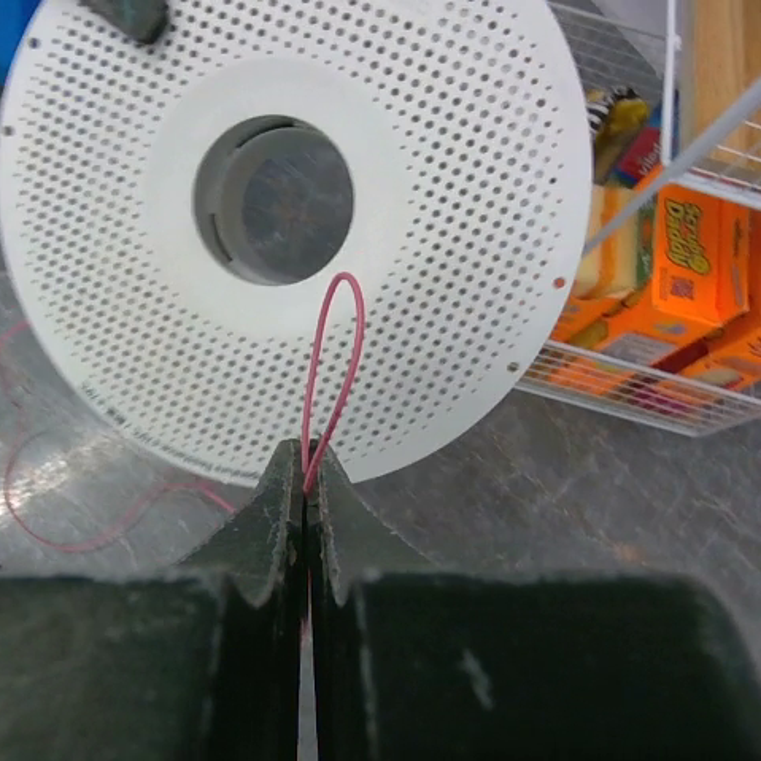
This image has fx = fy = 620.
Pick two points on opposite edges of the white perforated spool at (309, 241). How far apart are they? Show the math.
Physical size ≈ 19.2 cm
Opposite edges: (3, 241), (582, 241)
Apparent size = 582 - 3 = 579 px
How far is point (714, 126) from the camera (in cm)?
21.4
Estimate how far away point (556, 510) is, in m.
0.45
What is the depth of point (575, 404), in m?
0.47
